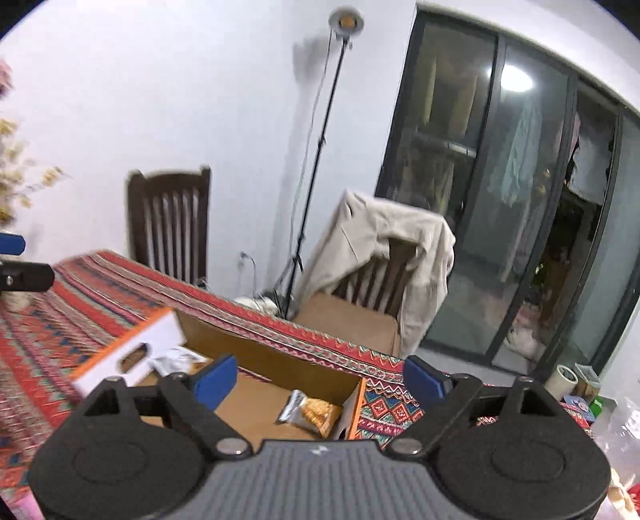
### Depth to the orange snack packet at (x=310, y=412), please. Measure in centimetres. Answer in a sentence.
The distance between the camera and the orange snack packet at (x=310, y=412) comes out to 36.5 centimeters.

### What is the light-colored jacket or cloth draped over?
The back of a chair

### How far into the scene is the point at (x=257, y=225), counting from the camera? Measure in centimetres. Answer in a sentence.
The scene depth at the point at (x=257, y=225) is 166.9 centimeters.

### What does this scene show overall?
A room with white walls has a table covered by a colorful cloth, with an open box on it. Two wooden chairs and a tall floor lamp stand behind the table, and dark-framed glass sliding doors are on the right. A black gripper with blue pads reaches in from the bottom.

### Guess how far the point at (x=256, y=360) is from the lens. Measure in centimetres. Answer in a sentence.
The distance between the camera and the point at (x=256, y=360) comes out to 42.4 centimeters.

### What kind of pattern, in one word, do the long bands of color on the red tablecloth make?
Stripes

